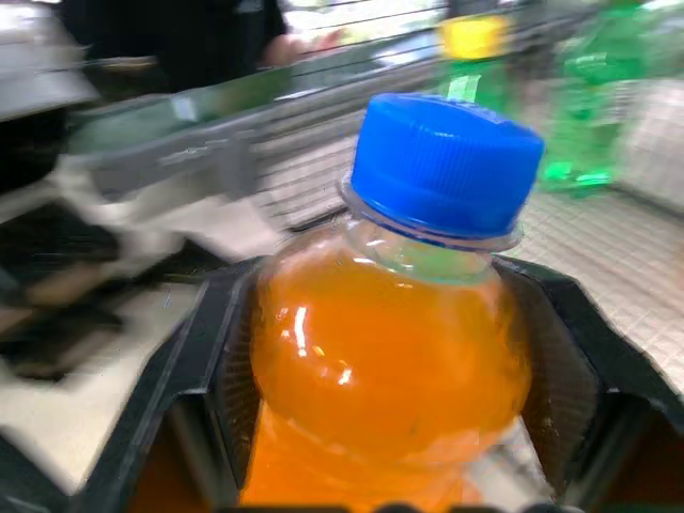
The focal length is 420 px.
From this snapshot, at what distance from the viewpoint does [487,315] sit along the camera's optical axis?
7.4cm

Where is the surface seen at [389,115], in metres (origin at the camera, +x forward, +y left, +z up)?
(0.063, -0.008, 0.021)

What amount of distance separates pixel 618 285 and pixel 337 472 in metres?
0.261

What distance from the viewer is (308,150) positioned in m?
0.456

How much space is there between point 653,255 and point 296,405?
31.0 centimetres

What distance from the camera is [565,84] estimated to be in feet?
0.957

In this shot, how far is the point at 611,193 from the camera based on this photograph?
34.9cm

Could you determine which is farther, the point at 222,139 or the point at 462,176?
the point at 222,139

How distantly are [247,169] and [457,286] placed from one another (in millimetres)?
364

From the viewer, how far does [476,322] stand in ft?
0.239

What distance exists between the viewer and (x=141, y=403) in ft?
0.195

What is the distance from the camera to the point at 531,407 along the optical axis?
76mm

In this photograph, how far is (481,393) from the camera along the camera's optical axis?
0.072 meters

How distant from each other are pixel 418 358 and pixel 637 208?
0.343 meters

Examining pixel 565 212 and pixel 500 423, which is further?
pixel 565 212

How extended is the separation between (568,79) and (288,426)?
31.4 centimetres

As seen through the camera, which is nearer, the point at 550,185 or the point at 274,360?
the point at 274,360

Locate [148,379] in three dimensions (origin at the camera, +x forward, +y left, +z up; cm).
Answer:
(6.2, 2.8, -1.8)

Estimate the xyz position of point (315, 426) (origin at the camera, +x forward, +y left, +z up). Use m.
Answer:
(0.072, 0.004, -0.029)

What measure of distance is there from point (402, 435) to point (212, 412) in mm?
32

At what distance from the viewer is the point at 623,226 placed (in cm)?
31.3
